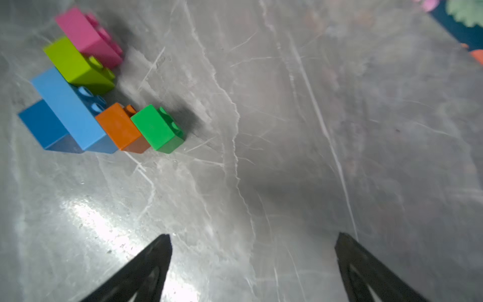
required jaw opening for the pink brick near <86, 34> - 0.027 m.
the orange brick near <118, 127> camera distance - 0.132 m.
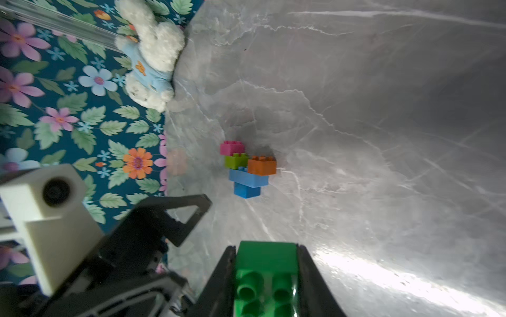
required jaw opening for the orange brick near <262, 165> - 0.029 m.
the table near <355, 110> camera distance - 0.191 m.
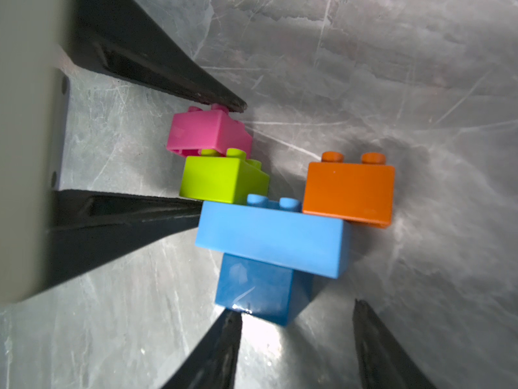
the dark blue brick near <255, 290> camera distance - 0.080 m.
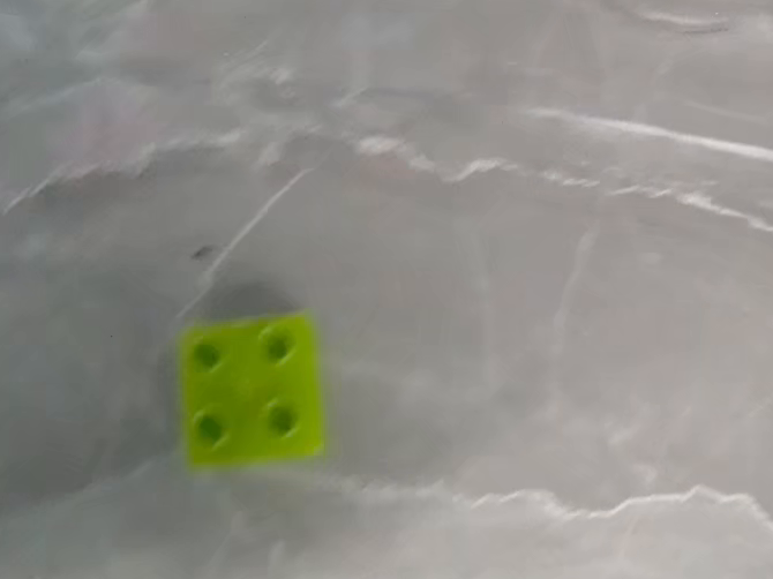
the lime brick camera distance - 0.180 m.
